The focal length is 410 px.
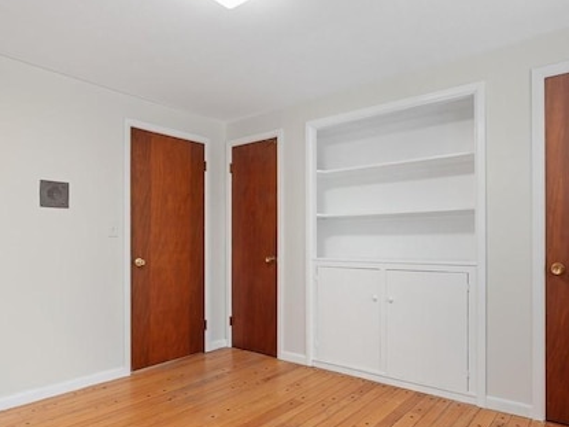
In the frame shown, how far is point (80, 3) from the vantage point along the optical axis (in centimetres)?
229

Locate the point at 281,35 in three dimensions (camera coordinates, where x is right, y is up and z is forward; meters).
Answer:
(-0.01, 1.09, 2.61)

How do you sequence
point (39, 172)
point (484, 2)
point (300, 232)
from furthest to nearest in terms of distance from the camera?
point (300, 232) > point (39, 172) > point (484, 2)

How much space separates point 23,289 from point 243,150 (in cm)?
233

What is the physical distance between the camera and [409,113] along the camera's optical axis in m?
3.41

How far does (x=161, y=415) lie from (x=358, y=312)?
1694 mm

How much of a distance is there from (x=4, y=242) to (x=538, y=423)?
367 centimetres

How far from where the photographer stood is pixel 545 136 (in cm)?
253

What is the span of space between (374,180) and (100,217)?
7.71 feet

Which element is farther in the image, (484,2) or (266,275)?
(266,275)

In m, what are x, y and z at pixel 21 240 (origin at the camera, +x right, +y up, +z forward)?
(-1.85, -0.20, 2.91)

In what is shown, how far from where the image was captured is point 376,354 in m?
3.21

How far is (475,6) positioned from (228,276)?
3.21m

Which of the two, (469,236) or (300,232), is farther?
(300,232)

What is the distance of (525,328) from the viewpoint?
251 cm

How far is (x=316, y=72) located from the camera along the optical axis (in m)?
3.18

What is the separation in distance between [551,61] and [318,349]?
2746 millimetres

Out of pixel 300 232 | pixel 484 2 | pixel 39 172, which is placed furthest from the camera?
pixel 300 232

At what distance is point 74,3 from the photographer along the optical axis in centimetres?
229

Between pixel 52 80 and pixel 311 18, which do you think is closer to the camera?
pixel 311 18

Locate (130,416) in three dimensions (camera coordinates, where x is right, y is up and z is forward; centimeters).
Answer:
(-100, -132, 258)

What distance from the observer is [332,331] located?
3.51 metres

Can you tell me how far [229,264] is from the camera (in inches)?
172
